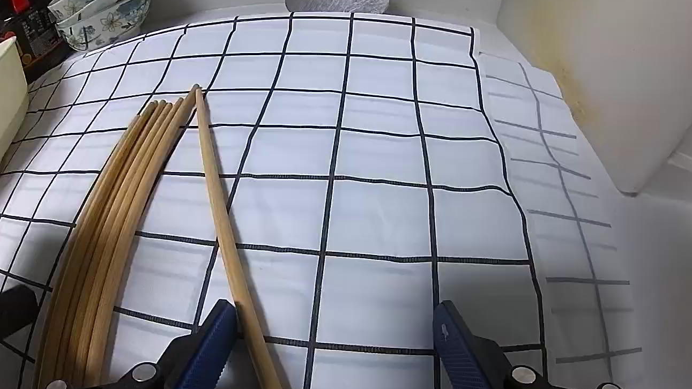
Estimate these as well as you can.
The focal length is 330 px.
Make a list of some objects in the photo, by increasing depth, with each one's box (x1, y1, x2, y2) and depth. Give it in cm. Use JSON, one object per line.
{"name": "wooden chopstick", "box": [63, 101, 173, 387], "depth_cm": 11.0}
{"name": "wooden chopstick", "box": [83, 85, 199, 386], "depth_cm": 18.4}

